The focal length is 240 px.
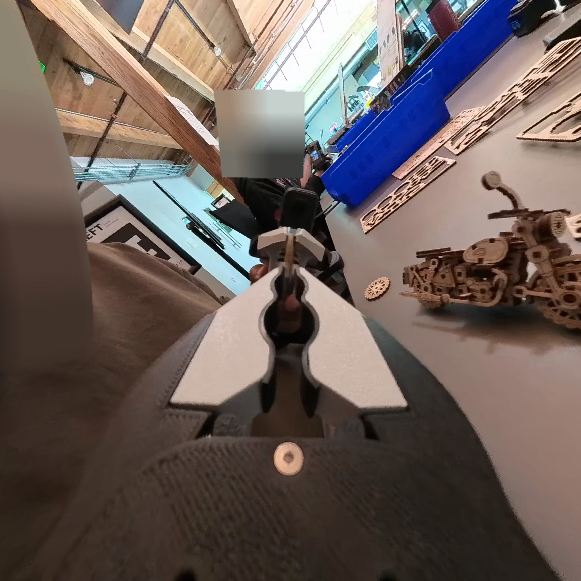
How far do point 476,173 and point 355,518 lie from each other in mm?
393

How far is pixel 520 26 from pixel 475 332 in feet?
2.63

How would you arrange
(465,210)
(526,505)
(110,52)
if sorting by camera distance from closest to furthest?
(526,505) < (465,210) < (110,52)

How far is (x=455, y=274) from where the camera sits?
0.573 feet

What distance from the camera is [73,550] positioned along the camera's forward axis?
0.131ft

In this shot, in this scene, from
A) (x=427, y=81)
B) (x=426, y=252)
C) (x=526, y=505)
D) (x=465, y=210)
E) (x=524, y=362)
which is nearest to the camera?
(x=526, y=505)

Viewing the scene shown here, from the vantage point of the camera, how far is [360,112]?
5.00m

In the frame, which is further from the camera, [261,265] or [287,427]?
[261,265]

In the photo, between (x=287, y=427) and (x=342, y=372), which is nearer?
(x=342, y=372)

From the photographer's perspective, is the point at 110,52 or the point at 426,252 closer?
the point at 426,252

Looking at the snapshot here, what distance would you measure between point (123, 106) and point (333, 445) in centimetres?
522.5

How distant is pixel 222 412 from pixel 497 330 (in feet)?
0.59

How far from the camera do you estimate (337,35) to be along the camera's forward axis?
187.36 inches

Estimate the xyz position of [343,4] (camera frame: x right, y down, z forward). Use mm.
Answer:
(997, -5336, 4551)

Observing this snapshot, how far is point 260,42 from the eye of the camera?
4.86m

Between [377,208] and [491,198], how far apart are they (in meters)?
0.24

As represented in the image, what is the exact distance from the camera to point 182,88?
441.0 cm

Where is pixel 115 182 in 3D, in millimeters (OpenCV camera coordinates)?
(-2845, -1749, 3962)

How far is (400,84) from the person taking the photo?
876 millimetres

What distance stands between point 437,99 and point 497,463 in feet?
2.19

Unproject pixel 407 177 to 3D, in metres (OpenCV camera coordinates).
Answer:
(0.232, -0.224, 0.484)

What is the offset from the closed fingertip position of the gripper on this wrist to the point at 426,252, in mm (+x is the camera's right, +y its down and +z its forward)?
(112, -17, 47)

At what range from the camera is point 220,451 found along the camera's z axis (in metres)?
0.05

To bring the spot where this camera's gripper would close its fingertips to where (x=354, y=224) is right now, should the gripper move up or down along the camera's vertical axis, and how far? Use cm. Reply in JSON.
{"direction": "up", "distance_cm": 13.0}

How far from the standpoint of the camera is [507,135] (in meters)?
0.31

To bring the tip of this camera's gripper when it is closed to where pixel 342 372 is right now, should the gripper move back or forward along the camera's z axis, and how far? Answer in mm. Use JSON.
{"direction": "back", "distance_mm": 80}

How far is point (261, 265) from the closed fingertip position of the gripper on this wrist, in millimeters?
98
